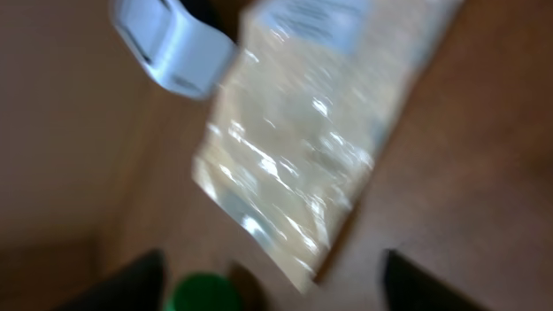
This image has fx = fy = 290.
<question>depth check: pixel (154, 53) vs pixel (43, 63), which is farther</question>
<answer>pixel (43, 63)</answer>
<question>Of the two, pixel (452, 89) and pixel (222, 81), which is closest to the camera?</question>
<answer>pixel (452, 89)</answer>
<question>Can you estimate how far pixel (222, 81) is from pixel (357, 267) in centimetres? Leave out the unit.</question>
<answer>23.7</answer>
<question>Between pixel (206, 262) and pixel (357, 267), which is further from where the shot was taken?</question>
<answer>pixel (206, 262)</answer>
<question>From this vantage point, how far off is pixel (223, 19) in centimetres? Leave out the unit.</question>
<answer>32.0</answer>
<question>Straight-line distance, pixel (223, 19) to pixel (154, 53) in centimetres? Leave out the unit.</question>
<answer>8.5</answer>
